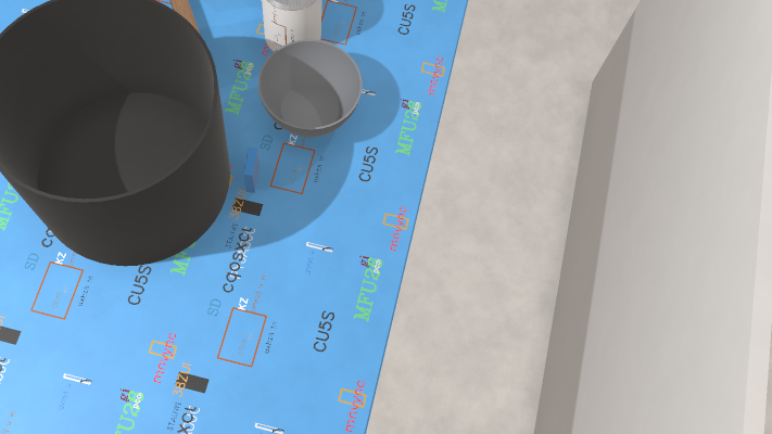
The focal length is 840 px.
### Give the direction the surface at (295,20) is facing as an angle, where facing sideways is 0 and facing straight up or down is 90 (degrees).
0°

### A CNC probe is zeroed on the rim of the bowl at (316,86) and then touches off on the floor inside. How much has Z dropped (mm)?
60 millimeters

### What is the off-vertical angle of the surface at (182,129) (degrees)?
90°

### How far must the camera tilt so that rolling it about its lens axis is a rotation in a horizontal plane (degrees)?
23°

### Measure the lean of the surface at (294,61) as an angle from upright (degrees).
21°

